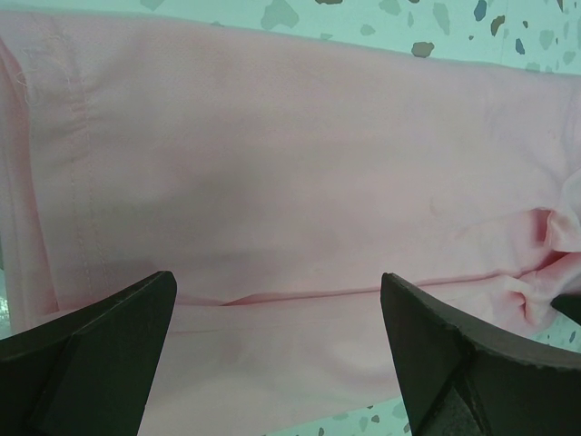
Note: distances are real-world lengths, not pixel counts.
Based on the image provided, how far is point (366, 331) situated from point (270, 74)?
0.589 feet

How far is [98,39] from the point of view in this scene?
0.476ft

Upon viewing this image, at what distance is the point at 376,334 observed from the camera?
0.255 meters

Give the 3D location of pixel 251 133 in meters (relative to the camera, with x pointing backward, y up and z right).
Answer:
(-0.184, 0.045, -0.024)

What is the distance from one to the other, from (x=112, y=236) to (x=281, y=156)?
9.4 cm

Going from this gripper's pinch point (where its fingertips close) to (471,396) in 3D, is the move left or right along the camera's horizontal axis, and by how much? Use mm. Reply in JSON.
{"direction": "right", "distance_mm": 45}

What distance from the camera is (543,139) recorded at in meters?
0.322

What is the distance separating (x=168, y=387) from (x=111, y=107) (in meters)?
0.143

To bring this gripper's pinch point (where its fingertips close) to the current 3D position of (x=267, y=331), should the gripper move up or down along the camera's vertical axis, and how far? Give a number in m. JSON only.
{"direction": "down", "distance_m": 0.041}

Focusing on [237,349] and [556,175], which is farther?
[556,175]

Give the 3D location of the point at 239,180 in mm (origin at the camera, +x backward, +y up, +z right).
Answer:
(-186, 21, -30)

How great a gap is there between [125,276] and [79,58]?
0.315 ft

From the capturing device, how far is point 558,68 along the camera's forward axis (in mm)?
314

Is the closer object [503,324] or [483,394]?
[483,394]

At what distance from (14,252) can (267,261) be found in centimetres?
11.6

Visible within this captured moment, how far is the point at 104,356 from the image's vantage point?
9.2 centimetres

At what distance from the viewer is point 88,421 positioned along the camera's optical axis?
85 mm

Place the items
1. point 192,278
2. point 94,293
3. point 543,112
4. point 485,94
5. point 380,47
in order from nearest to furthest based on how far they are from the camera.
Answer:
point 94,293 < point 192,278 < point 380,47 < point 485,94 < point 543,112

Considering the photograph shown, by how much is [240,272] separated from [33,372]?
0.130 m

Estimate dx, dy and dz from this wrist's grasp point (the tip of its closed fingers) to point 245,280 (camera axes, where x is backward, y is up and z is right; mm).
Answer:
(-49, -9, -20)

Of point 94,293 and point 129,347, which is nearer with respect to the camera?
point 129,347

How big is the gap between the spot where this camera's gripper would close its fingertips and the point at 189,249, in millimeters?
57

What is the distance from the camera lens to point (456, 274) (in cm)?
29.1

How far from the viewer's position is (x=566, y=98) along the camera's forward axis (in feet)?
1.079

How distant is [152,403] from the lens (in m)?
0.184

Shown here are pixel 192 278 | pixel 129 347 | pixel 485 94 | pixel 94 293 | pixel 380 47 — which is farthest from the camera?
pixel 485 94

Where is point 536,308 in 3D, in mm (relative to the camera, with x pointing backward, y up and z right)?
(-351, -88, 242)
